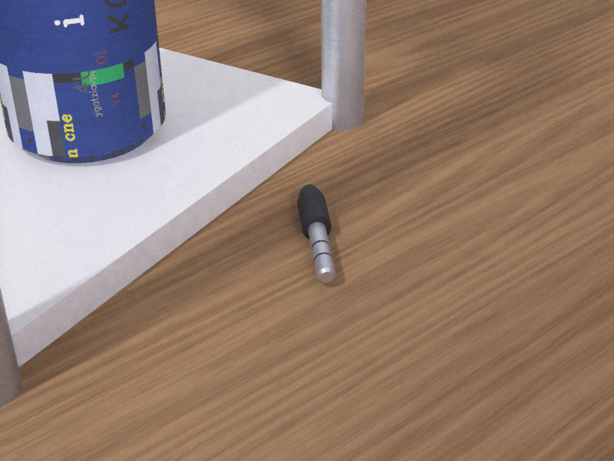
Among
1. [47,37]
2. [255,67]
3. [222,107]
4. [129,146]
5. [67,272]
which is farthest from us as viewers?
[255,67]

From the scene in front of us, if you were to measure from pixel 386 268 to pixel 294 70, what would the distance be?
6.66 inches

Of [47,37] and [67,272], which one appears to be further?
[47,37]

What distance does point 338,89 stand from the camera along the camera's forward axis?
1.377 feet

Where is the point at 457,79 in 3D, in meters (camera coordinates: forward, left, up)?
(0.471, -0.071, 0.071)

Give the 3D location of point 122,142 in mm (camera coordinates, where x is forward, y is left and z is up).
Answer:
(379, 70, 33)

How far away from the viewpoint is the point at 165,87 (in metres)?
0.440

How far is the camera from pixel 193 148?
0.393 m

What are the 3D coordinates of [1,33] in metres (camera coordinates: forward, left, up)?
(0.356, 0.108, 0.070)

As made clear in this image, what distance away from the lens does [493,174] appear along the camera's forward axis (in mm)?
397

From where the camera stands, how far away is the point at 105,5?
0.350 m

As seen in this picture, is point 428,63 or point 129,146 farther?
point 428,63

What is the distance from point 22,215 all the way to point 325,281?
4.35 inches

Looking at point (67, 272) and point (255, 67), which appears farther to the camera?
point (255, 67)

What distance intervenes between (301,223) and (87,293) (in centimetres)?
8.1

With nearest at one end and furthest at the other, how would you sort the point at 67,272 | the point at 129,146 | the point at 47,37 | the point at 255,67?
the point at 67,272, the point at 47,37, the point at 129,146, the point at 255,67

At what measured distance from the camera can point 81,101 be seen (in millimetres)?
364

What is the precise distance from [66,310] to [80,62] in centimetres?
9.4

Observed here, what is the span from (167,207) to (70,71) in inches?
2.34

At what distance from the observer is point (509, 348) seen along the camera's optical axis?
308 mm

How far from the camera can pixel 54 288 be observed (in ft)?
1.038

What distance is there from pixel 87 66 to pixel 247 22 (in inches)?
7.53

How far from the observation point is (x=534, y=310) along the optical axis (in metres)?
0.323
